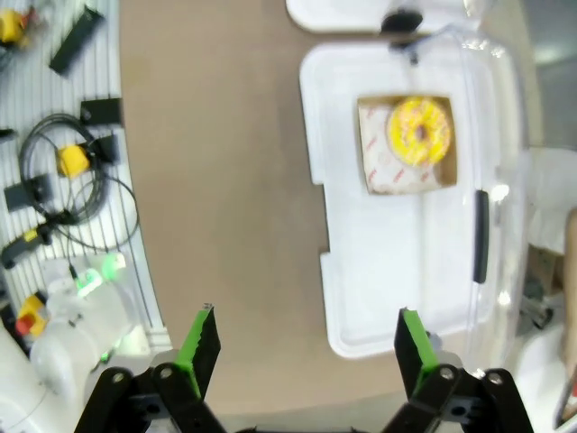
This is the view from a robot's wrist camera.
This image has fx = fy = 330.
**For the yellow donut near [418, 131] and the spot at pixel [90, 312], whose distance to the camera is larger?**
the spot at pixel [90, 312]

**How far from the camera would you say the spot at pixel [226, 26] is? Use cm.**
around 39.6 centimeters

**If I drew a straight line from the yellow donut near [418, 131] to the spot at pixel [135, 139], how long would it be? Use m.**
around 0.399 meters

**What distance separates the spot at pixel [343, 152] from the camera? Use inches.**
around 17.3 inches

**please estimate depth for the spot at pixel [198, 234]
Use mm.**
around 462 millimeters

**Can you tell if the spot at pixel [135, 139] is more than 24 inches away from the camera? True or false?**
false

